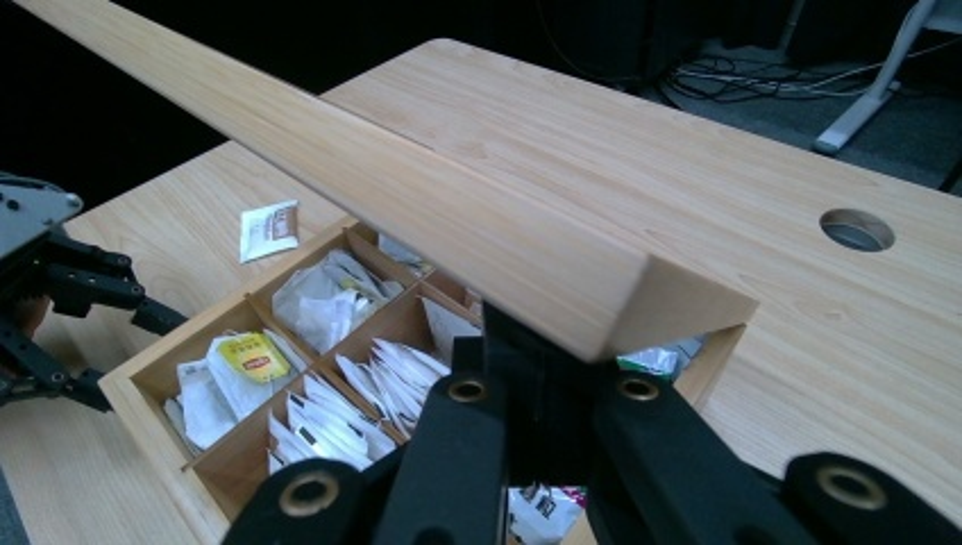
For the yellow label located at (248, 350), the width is 2.4cm.
